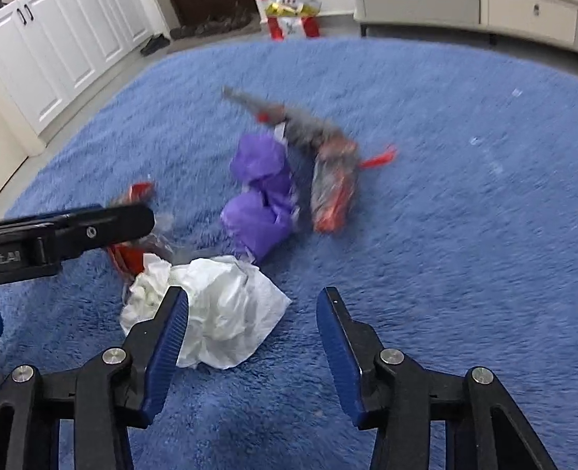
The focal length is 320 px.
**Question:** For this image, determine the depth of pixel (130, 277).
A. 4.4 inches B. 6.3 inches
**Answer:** B.

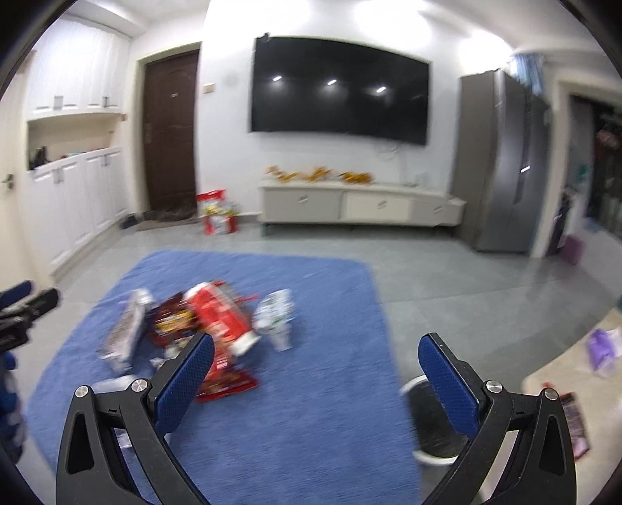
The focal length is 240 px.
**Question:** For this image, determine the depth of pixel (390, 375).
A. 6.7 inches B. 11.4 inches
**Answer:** B.

